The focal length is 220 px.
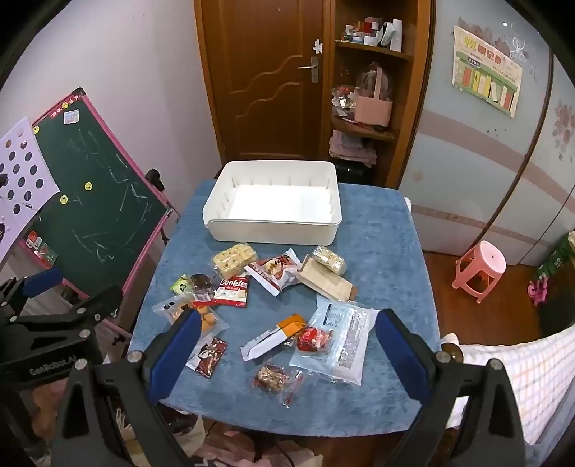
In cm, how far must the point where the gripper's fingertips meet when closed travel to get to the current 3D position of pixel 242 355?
26.5

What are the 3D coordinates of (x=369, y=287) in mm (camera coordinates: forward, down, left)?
(438, 85, -173)

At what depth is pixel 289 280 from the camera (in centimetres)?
42.8

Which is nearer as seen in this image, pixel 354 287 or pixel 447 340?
pixel 354 287

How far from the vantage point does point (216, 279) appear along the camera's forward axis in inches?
18.18

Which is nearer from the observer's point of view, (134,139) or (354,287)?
(354,287)

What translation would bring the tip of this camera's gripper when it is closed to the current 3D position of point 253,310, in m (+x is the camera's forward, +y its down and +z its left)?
(0.289, 0.089, 0.070)

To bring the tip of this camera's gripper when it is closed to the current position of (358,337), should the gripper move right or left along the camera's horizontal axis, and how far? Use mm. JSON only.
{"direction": "right", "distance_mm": 120}

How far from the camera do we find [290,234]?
0.478m

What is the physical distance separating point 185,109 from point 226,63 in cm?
45.1

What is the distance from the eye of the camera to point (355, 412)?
28.6 centimetres

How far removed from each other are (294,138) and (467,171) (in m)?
1.217

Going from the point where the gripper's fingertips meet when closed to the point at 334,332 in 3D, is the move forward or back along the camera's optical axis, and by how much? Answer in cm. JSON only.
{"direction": "forward", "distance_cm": 22.7}

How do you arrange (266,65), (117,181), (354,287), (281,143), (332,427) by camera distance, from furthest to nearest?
(281,143) > (266,65) > (117,181) > (354,287) > (332,427)

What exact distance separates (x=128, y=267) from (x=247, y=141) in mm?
1365

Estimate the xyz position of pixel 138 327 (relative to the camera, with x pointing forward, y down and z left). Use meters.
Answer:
(0.387, 0.181, 0.335)

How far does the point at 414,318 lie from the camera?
38.5cm

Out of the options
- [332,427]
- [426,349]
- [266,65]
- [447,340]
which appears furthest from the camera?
[266,65]

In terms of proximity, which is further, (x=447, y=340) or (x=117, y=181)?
(x=117, y=181)

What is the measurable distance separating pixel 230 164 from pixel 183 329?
1.943 ft

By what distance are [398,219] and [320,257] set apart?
30.2 cm

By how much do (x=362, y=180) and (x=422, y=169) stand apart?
1.385ft

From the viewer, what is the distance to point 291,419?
0.288 metres

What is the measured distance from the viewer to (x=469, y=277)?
39.03 inches

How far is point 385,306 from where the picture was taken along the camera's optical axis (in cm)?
40.9

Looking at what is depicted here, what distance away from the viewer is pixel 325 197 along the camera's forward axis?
24.07 inches

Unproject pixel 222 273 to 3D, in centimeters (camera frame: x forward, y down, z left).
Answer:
(42.5, 5.3, 13.0)
